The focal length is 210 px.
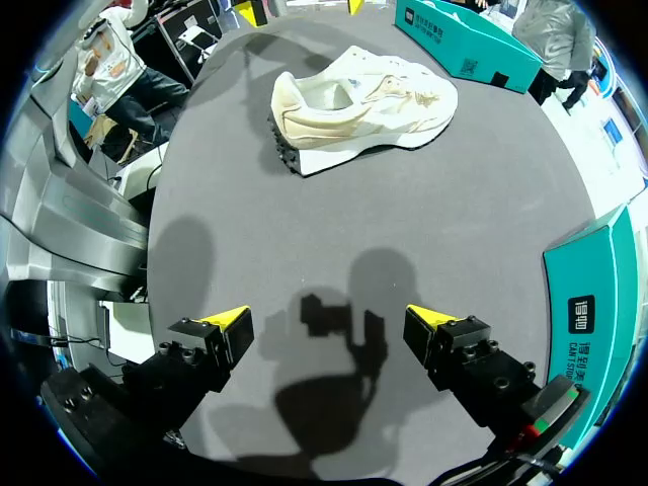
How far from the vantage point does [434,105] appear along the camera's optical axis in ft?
0.734

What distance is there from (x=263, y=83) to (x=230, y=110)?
9.2 cm

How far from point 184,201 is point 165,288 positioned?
13.3 cm

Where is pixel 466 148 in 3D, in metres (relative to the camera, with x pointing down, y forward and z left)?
(-0.132, 0.265, -0.214)

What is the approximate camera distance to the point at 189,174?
0.288 meters

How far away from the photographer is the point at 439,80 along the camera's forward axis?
22.2 cm

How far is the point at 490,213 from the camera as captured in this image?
233mm

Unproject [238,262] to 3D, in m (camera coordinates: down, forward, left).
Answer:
(0.035, 0.241, 0.108)

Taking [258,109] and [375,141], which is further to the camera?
[258,109]

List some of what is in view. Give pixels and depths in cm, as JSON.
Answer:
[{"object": "shoe", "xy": [360, 106], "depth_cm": 18.7}]

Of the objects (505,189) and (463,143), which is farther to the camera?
(463,143)

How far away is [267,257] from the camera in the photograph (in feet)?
0.788

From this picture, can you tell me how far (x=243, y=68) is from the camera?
0.376 metres

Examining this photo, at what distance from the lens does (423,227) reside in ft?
0.775

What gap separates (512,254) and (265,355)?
1.125ft

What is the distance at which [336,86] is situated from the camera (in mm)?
211

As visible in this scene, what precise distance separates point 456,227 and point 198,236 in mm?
336

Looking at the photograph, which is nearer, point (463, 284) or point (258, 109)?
point (463, 284)
